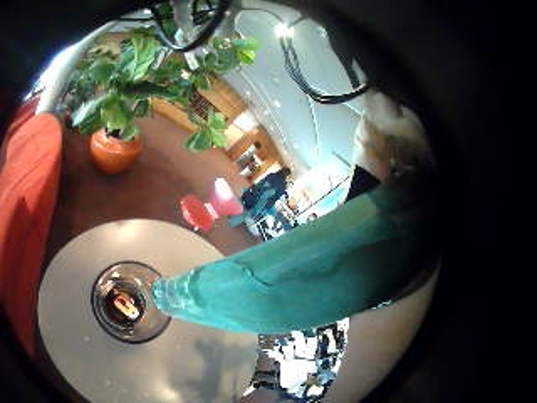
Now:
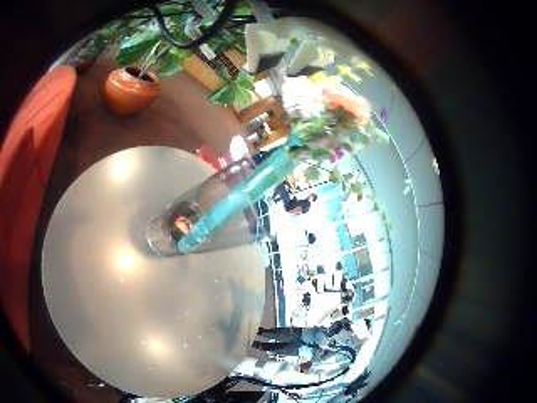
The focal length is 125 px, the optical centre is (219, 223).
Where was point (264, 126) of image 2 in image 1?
[254, 158]
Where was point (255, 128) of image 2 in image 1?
[248, 161]
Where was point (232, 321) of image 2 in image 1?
[205, 379]
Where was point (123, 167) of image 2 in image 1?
[83, 249]
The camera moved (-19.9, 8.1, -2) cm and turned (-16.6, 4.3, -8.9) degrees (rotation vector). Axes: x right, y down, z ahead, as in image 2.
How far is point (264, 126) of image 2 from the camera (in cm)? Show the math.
Match in image 1: (254, 158)
Lens distortion: too large to triangulate
Estimated depth ≈ 478.1 cm
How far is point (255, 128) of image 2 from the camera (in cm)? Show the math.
Match in image 1: (248, 161)
Lens distortion: too large to triangulate
Estimated depth ≈ 491.6 cm
